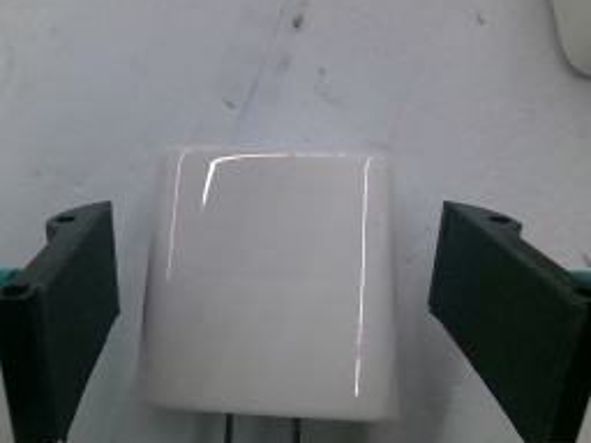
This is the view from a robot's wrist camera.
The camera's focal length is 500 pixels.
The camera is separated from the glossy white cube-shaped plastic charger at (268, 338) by 88 millimeters.
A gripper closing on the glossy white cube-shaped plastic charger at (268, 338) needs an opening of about 44 millimeters.
